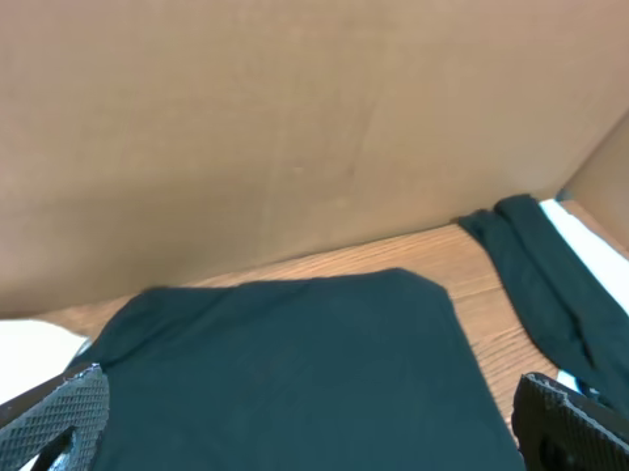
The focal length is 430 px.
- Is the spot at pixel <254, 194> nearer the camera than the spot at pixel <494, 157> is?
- Yes
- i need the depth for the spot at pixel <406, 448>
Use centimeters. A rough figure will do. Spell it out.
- Sixty centimetres
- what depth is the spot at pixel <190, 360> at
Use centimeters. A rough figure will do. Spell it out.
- Sixty-four centimetres
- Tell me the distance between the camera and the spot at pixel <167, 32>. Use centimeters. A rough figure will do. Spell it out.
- Thirty-eight centimetres
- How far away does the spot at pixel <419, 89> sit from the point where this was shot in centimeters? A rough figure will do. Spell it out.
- Fifty-eight centimetres
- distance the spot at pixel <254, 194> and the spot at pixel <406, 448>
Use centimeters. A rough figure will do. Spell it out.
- Forty-two centimetres
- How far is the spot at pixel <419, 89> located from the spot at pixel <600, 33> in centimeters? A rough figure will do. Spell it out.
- Thirty-two centimetres
